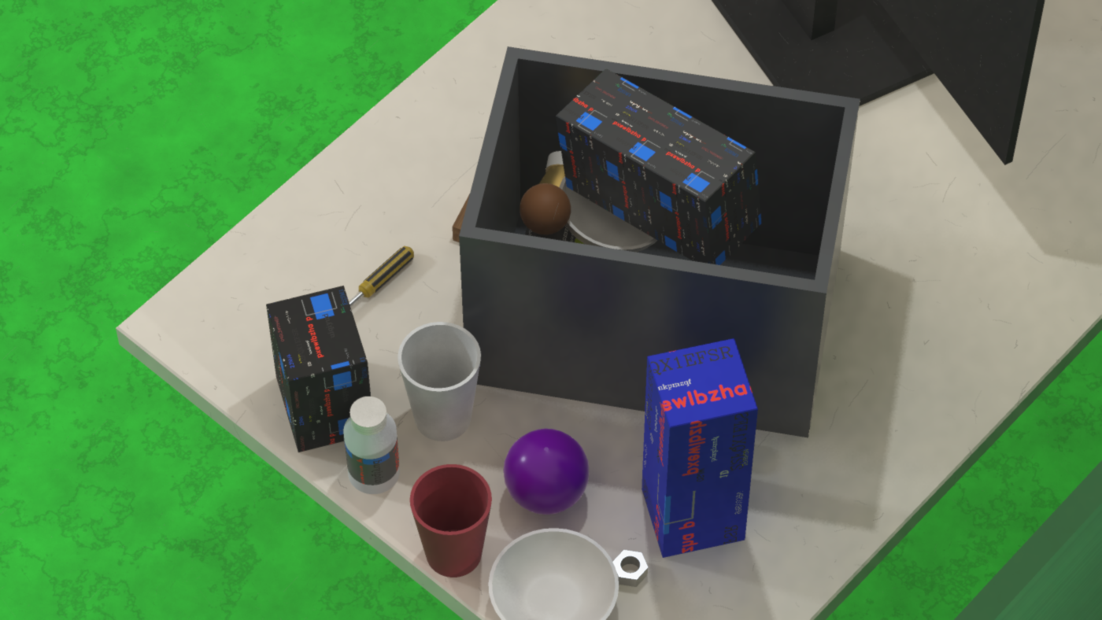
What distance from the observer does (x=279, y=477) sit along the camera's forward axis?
11.535 ft

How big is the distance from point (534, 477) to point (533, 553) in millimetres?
66

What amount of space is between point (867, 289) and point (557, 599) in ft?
1.368

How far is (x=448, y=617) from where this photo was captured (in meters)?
3.416

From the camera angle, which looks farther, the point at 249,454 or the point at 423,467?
the point at 249,454

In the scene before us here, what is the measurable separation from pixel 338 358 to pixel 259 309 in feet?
0.620

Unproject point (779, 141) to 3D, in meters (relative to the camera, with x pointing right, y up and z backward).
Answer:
(0.194, 0.144, -2.651)

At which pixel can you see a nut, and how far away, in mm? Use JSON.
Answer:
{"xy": [634, 560], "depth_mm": 2599}

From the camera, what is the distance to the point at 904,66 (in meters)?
2.888

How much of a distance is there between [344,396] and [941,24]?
23.92 inches

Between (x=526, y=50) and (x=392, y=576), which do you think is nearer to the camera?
(x=526, y=50)

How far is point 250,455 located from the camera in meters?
3.532

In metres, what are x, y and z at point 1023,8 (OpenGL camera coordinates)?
(0.385, 0.246, -2.536)

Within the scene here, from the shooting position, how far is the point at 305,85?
12.565 ft

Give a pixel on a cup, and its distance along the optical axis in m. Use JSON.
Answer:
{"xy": [452, 517], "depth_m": 2.606}

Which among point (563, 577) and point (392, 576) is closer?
point (563, 577)

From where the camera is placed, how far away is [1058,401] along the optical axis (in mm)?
3570

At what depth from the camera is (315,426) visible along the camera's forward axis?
2640 millimetres

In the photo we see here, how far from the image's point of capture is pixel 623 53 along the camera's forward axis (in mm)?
2910
